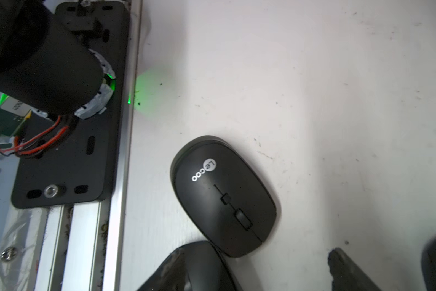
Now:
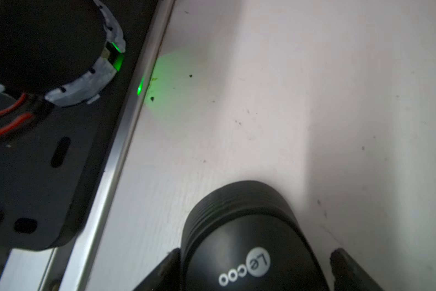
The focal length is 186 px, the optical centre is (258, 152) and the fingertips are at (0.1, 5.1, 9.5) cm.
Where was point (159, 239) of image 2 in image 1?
[163, 184]
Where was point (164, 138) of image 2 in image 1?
[152, 125]
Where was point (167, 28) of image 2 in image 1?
[138, 57]
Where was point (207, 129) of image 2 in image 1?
[178, 114]
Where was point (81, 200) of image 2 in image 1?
[110, 168]
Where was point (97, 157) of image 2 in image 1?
[113, 143]
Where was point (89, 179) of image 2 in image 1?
[112, 158]
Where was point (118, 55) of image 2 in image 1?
[111, 80]
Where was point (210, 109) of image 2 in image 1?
[178, 101]
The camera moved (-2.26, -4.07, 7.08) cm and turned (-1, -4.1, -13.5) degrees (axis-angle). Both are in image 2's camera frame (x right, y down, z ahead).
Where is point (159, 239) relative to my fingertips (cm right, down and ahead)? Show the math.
Match in image 1: (163, 184)
Lens distortion: small
With the camera's turn undone = (163, 184) rotated by (1, 4.1, 13.5) degrees = (175, 159)
Shift in y = 159 - 239 = -80 px
Pixels from centre = 159 - 152 = 7 px
Depth = (focal length * move down - pixels from centre * move ahead) / shift = (186 * (-4.07) - 7 * 7.08) / (-80) = (-757.02 - 49.56) / (-80) = -806.58 / (-80) = 10.1 cm
Right of the camera ~ -5.4 cm
Down from the camera ~ 4.4 cm
From the fingertips = (right, down, depth) - fingertips = (-5.4, 4.4, 10.1) - (0.1, 5.1, 9.5) = (-5.5, -0.7, 0.6) cm
Between the fingers? no
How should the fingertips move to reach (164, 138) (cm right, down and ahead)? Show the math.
Match in image 1: (152, 125)
Lens distortion: small
With the camera's turn undone = (152, 125) rotated by (1, 4.1, 13.5) degrees = (178, 101)
Shift in y = 101 - 138 = -37 px
Pixels from centre = 101 - 152 = -51 px
Depth = (focal length * move down - pixels from centre * move ahead) / shift = (186 * (-4.07) - (-51) * 7.08) / (-37) = (-757.02 - (-361.08)) / (-37) = -395.94 / (-37) = 10.7 cm
Right of the camera = (x - centre x) * depth / focal length = (164 - 258) * 10.7 / 186 = -5.4 cm
Down from the camera = (y - centre y) * depth / focal length = (138 - 152) * 10.7 / 186 = -0.8 cm
From the fingertips = (right, down, depth) - fingertips = (-5.4, -0.8, 10.7) - (0.1, 5.1, 9.5) = (-5.5, -5.9, 1.2) cm
Between the fingers? no
